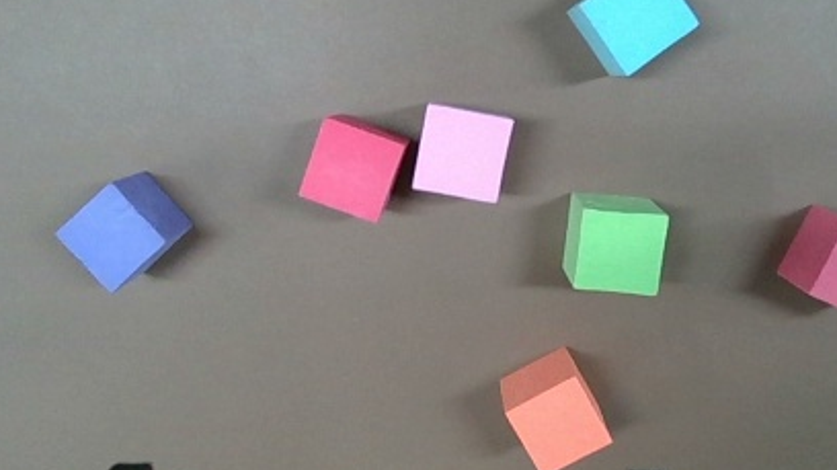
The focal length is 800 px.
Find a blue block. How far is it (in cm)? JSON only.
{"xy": [632, 17], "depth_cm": 53.3}
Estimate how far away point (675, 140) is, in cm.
60.9
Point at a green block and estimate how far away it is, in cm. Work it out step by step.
Pixel: (614, 232)
Opposite edges: (568, 239), (663, 249)
Apparent span = sqrt((663 - 568)^2 + (249 - 239)^2) = 96 px
Physical span: about 6.7 cm
Distance = focal length * physical span / apparent span = 800 * 6.7 / 96 = 55.8 cm
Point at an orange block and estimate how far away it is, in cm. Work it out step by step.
Pixel: (550, 407)
Opposite edges: (529, 365), (577, 461)
Apparent span = sqrt((577 - 529)^2 + (461 - 365)^2) = 107 px
Physical span: about 7.9 cm
Distance = focal length * physical span / apparent span = 800 * 7.9 / 107 = 59.1 cm
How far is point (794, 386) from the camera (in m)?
0.639
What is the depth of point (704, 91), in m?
0.602
